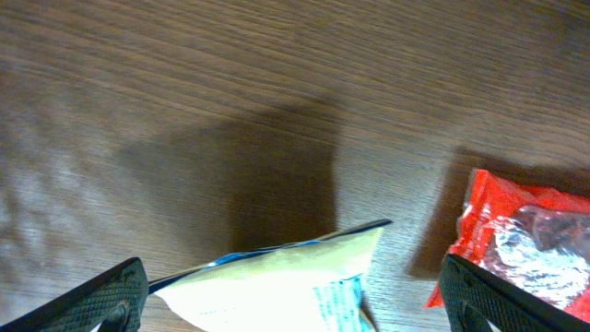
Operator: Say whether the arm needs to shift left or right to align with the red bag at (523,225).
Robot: right
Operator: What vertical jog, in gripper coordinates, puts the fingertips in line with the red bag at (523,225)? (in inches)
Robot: 1.7 down
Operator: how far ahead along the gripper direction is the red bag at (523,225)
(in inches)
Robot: 3.2
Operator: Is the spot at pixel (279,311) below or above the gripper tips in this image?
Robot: below
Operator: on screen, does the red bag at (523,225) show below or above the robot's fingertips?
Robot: above
